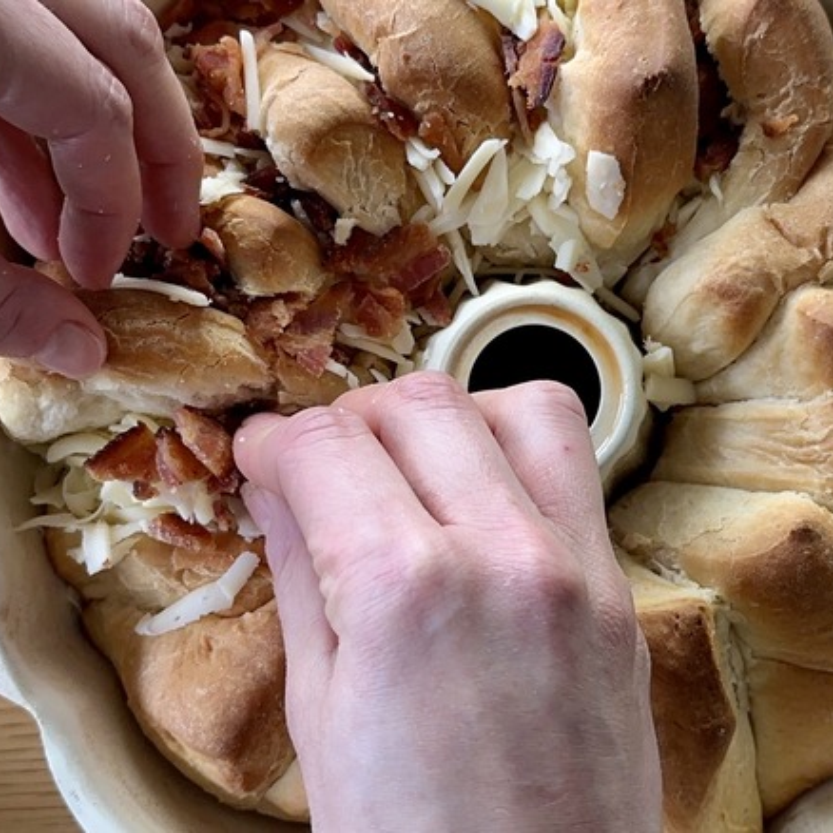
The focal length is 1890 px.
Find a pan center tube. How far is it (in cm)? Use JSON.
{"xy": [556, 356], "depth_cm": 46.9}
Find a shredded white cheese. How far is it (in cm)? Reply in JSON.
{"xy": [202, 600], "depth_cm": 45.4}
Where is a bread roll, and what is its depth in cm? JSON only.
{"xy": [813, 622], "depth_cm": 43.9}
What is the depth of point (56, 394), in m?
0.444
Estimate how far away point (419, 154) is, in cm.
44.9
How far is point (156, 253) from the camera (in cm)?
44.5
